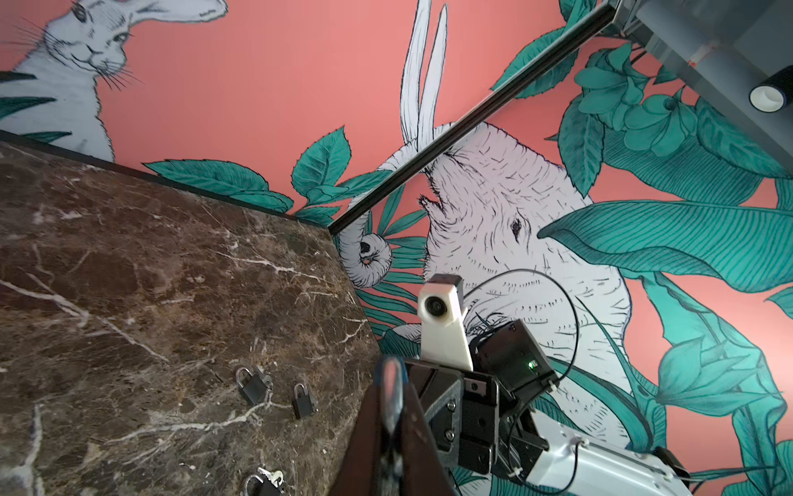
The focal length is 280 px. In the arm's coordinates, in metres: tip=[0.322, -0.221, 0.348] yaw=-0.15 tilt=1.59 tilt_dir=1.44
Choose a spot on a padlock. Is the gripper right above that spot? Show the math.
Padlock: at (254, 389)
Where the gripper would land: below the picture
Offset right in the picture ≈ 0.095 m
Offset up in the picture ≈ 0.221 m
Picture right, in the arm's axes = (cos(yaw), sin(yaw)) = (cos(-0.15), sin(-0.15)) = (0.989, -0.149)
Picture up, in the arm's axes = (-sin(yaw), cos(yaw)) = (0.149, 0.989)
Move = offset right × picture right + offset up × picture up = 0.095 × (0.989, -0.149) + 0.221 × (0.149, 0.989) = (0.127, 0.204) m
New position = tip + move = (0.322, -0.221) + (0.127, 0.204) = (0.449, -0.017) m
Length of the move = √(0.127² + 0.204²) = 0.240 m
Lined up (within 0.02 m)? 0.240 ≥ 0.02, so no
